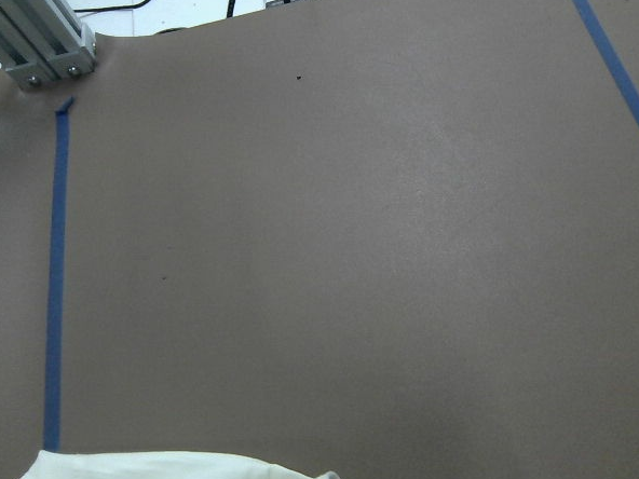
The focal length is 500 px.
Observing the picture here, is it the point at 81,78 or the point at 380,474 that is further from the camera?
the point at 81,78

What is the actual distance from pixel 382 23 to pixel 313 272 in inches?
8.22

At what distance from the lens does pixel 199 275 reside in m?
0.32

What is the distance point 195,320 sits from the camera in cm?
30.8

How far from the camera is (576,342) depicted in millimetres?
273

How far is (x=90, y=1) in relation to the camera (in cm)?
60.5

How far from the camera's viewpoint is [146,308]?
0.32 m

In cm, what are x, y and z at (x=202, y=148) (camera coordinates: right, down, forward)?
(-8.4, -6.6, 36.1)

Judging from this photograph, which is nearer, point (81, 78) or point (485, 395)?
point (485, 395)

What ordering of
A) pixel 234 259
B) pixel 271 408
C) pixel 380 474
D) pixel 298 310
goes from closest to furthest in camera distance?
1. pixel 380 474
2. pixel 271 408
3. pixel 298 310
4. pixel 234 259

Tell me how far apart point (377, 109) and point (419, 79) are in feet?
0.13

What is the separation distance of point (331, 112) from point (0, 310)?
260 millimetres

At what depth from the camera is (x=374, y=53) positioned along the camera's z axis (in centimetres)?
37.5

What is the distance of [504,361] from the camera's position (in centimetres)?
27.4

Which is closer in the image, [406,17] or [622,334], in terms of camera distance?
[622,334]

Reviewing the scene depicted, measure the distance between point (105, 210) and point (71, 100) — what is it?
0.11m

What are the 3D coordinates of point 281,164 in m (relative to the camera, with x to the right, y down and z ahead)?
(-0.026, -0.052, 0.346)

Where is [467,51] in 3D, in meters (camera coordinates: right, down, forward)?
(0.108, -0.137, 0.364)

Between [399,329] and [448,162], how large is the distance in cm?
11.8

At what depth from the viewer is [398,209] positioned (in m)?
0.32

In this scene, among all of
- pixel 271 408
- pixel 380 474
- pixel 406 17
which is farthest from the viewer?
pixel 406 17

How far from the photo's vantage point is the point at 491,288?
291 millimetres

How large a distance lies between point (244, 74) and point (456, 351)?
0.832 ft
